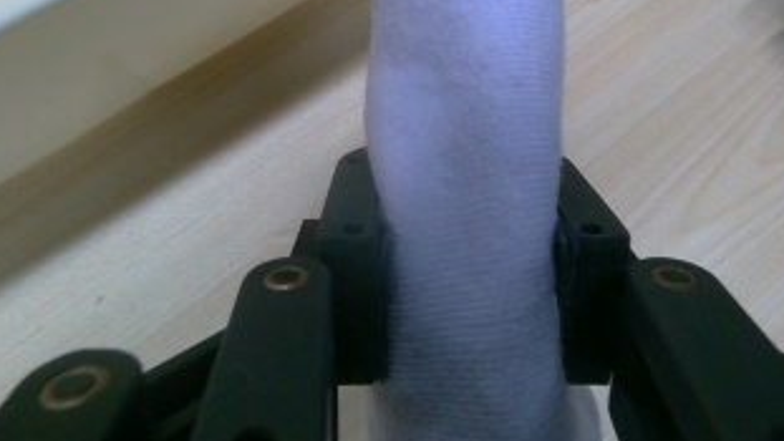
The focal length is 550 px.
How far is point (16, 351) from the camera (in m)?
0.137
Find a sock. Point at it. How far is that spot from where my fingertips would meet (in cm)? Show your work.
Where the fingertips would meet: at (445, 192), depth ≈ 11.4 cm
Sock: at (475, 399), depth ≈ 7.9 cm
Forward = object depth − fingertip depth = 7.9 − 11.4 = -3.5 cm
Right of the fingertips ≈ 0.2 cm
Down from the fingertips ≈ 2.8 cm
Total distance = √(forward² + right² + down²) = √((-3.5)² + 0.2² + 2.8²) = 4.5 cm
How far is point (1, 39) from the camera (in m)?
0.076
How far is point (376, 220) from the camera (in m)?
0.082
